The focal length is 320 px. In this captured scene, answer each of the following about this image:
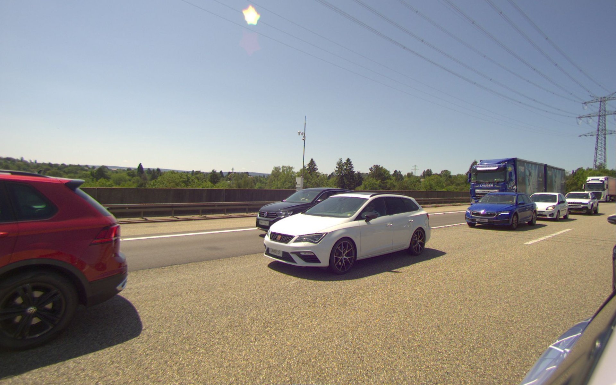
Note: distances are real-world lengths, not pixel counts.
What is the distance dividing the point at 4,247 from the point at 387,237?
18.8 feet

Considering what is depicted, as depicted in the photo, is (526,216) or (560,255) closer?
(560,255)

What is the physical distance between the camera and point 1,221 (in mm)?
2874

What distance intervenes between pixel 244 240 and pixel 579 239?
10.2 metres

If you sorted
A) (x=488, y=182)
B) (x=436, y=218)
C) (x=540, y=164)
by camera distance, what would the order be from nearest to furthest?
(x=436, y=218) < (x=488, y=182) < (x=540, y=164)

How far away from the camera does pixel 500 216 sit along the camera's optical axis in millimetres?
12344

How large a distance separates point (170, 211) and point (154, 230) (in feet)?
16.0

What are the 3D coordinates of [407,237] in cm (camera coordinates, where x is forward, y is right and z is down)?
(707, 229, 104)

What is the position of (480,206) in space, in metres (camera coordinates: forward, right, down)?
(13.11, 7.27, 0.69)

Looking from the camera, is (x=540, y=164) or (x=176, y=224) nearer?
(x=176, y=224)

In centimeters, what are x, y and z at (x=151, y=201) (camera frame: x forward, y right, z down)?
(1518, -724, 60)

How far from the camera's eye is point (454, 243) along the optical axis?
904cm

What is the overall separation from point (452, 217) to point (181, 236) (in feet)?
46.0

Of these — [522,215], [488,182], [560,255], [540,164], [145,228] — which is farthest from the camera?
[540,164]

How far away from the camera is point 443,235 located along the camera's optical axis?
10409mm

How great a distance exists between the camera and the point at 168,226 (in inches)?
486

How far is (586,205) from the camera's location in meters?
21.0

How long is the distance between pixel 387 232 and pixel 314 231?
1825 millimetres

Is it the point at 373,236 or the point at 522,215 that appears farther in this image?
the point at 522,215

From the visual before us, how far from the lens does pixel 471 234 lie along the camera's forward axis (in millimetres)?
10833

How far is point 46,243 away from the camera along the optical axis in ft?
9.85

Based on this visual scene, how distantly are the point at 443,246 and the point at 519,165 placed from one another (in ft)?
65.0

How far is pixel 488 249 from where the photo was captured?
8149 millimetres
